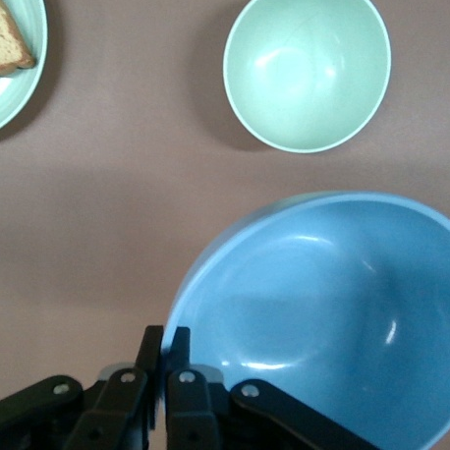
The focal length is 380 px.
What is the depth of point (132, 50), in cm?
34.6
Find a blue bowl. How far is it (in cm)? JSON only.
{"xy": [352, 300], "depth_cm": 18.4}
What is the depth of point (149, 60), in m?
0.35
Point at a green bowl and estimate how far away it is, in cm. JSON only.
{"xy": [307, 61], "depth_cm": 34.5}
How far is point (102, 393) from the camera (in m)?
0.11
